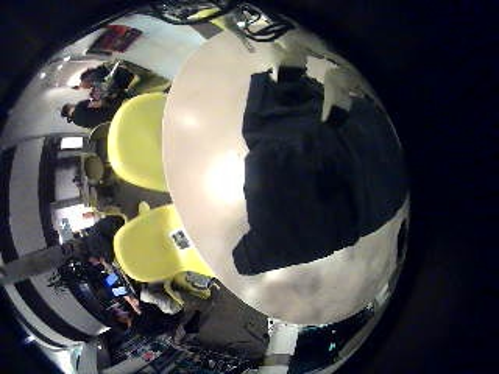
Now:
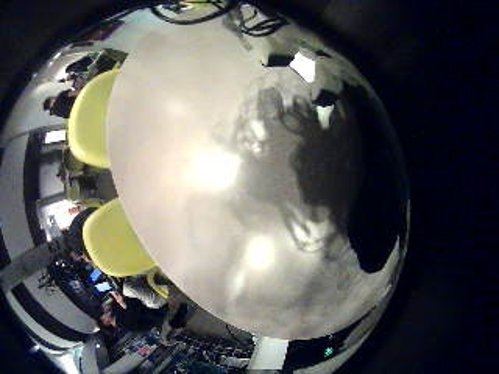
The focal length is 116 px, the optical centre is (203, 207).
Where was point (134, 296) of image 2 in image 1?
[152, 302]
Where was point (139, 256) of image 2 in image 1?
[165, 263]
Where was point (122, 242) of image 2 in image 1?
[150, 250]
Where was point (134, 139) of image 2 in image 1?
[203, 183]
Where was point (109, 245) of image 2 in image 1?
[139, 253]
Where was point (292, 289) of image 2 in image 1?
[298, 276]
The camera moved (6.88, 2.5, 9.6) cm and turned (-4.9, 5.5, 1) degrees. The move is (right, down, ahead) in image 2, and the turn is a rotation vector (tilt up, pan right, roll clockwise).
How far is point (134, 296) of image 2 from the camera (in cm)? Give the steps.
In image 1: (152, 302)
Lens distortion: too large to triangulate
Depth by eye ≈ 83.6 cm
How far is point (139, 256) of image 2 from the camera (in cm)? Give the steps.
In image 1: (165, 263)
Lens distortion: too large to triangulate
Depth by eye ≈ 63.1 cm
